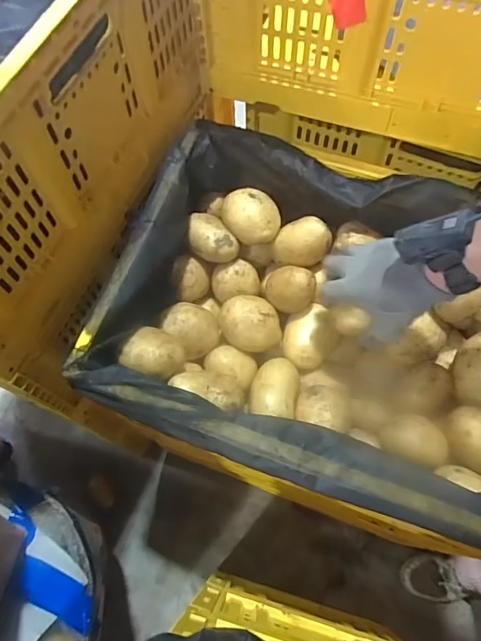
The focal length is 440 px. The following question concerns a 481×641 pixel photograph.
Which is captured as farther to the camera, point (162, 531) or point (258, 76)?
point (162, 531)

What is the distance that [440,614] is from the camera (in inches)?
35.88

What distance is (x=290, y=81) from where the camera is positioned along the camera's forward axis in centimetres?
60.1

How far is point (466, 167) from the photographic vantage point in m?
0.65

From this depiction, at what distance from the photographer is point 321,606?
2.973ft

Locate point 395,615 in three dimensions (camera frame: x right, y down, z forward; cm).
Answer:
(33.5, 63.7, 89.5)

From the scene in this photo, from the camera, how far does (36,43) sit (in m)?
0.39

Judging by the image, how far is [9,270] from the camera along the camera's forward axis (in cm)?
46.2

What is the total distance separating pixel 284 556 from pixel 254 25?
0.99m

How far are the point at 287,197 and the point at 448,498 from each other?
1.508 ft

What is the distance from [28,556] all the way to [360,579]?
702 millimetres

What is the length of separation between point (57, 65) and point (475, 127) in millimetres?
468

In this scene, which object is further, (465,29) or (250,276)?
(250,276)

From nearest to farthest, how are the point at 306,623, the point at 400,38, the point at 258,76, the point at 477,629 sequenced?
the point at 400,38, the point at 258,76, the point at 306,623, the point at 477,629

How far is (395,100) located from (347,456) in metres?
0.43

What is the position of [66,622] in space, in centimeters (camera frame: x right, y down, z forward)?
(-22.5, 39.1, 53.3)

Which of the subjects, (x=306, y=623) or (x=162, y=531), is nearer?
(x=306, y=623)

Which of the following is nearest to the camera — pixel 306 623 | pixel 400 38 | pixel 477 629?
pixel 400 38

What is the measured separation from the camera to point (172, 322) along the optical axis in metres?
0.62

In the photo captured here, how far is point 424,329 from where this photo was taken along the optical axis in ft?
2.02

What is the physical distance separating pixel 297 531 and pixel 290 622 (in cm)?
30.0

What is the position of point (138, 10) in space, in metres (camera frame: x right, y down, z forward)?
(-0.112, -0.336, 0.524)

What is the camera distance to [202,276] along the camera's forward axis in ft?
2.18
